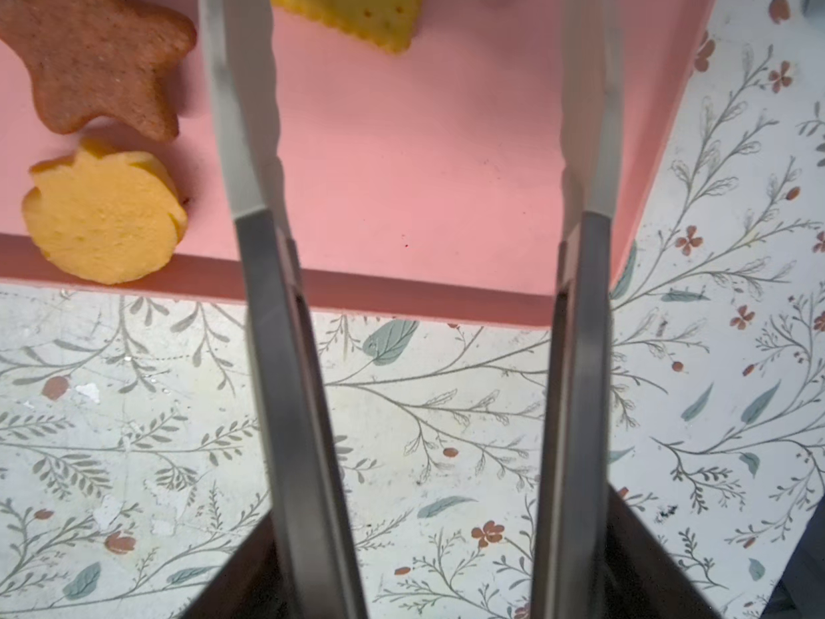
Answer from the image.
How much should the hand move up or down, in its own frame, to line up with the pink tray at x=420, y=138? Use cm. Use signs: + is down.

-4.8

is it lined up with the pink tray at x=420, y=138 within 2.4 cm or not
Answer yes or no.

no

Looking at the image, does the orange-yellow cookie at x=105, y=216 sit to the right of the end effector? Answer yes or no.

no

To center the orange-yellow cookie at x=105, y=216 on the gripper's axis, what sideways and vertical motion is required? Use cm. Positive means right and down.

-11.0, -3.5

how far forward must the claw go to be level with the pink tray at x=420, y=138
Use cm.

10.5

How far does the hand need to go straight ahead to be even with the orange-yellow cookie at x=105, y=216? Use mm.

65

